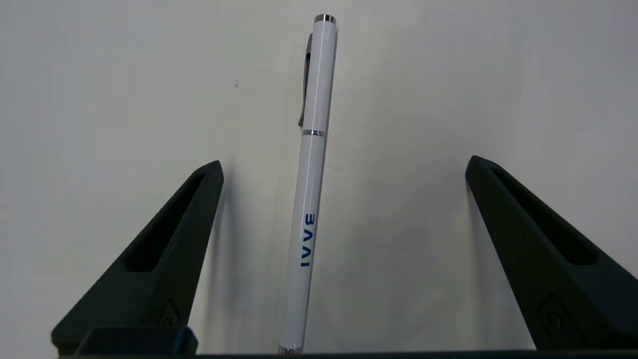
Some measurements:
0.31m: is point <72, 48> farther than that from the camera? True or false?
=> False.
